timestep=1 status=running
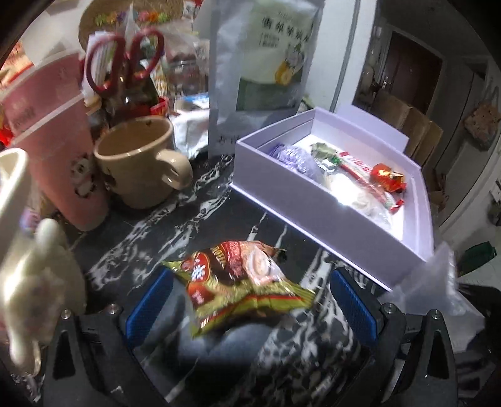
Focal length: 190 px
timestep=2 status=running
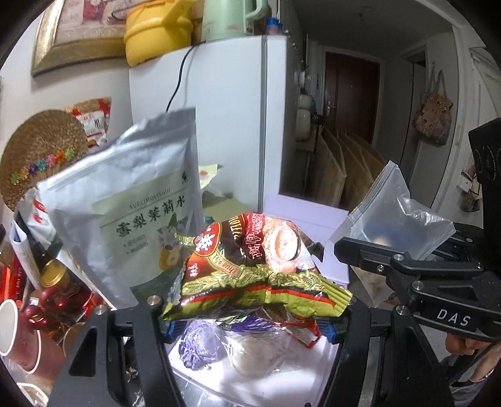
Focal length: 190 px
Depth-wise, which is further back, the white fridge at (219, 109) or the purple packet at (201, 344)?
the white fridge
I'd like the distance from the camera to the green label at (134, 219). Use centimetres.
around 18.0 centimeters
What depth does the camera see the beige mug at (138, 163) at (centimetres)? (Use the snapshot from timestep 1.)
around 13.8 centimeters
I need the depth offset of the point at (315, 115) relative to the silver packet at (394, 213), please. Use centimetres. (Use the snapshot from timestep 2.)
around 173.6 centimeters
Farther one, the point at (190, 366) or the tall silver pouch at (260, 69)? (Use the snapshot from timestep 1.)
the tall silver pouch at (260, 69)
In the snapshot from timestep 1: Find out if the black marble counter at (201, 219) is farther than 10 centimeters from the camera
yes
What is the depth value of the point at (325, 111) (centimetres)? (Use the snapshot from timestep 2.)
around 267.5 centimeters
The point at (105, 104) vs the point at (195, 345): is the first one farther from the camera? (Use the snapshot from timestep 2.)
yes
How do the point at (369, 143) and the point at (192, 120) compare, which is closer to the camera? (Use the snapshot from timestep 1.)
the point at (192, 120)
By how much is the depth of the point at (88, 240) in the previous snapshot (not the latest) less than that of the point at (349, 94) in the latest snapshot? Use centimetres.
222.1 centimeters
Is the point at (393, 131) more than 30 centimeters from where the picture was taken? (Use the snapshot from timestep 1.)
yes
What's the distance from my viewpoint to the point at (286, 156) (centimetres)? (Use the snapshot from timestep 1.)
around 20.7 centimeters
